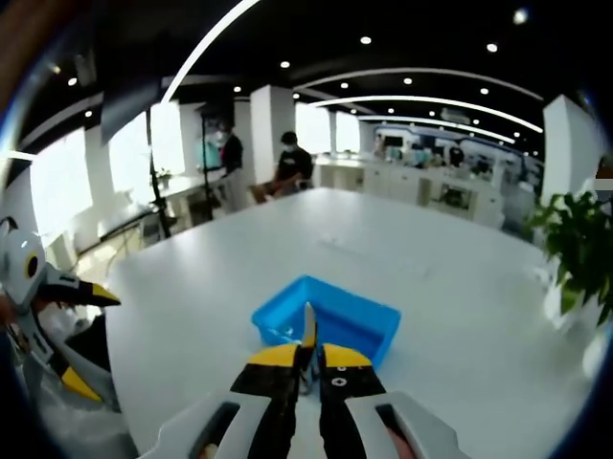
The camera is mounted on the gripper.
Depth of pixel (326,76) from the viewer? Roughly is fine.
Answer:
Estimated at 2.7 m.
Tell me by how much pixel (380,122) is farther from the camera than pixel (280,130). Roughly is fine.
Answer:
That's about 1.4 m.
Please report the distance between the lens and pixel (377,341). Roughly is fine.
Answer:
It's 0.3 m away.
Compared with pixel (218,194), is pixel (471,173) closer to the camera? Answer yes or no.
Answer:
no
